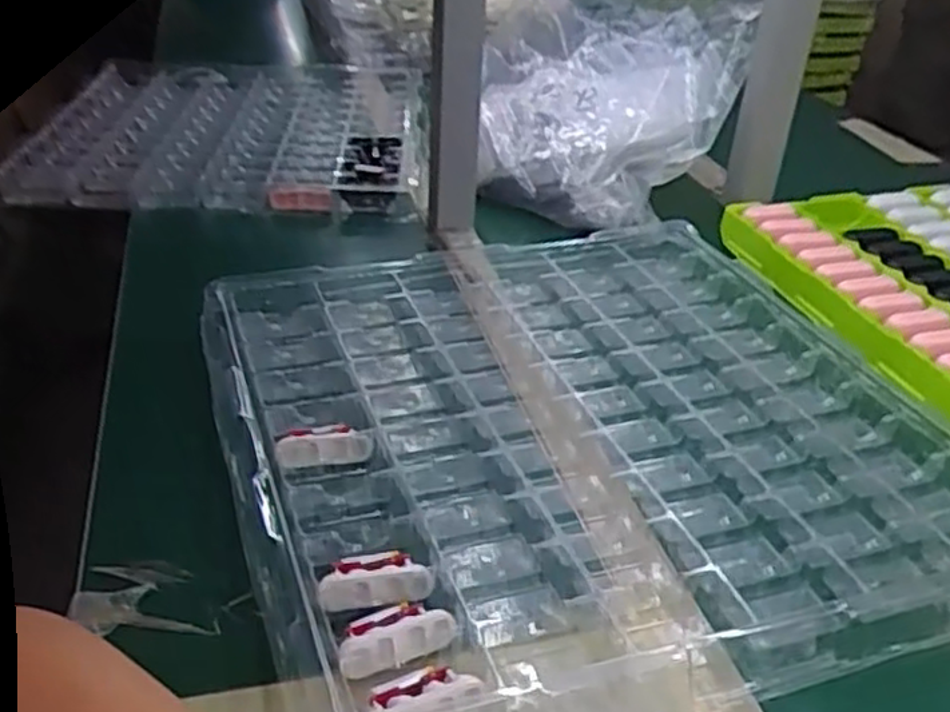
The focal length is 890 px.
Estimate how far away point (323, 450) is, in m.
0.582
